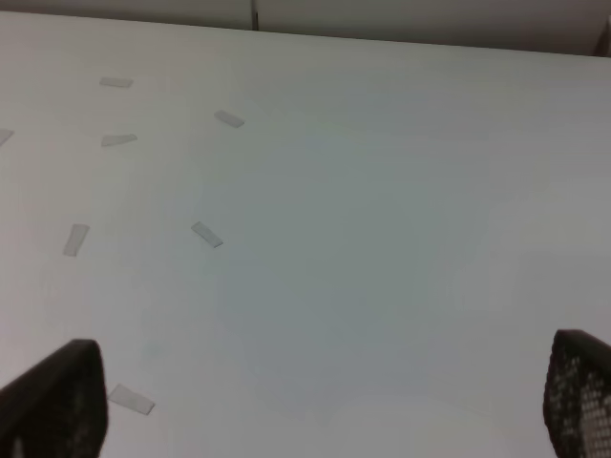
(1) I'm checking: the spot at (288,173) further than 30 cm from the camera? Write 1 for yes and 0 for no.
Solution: 1
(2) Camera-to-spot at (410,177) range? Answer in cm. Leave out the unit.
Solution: 52.3
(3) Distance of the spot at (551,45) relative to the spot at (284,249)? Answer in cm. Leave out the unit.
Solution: 45.7
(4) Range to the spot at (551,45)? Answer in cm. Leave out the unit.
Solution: 70.1
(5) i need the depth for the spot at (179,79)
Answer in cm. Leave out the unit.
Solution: 61.6
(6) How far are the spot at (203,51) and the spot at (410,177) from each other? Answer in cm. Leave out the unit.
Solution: 29.0
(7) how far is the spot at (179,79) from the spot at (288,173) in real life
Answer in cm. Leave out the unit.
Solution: 18.4
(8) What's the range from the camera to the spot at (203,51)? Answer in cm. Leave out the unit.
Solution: 65.4
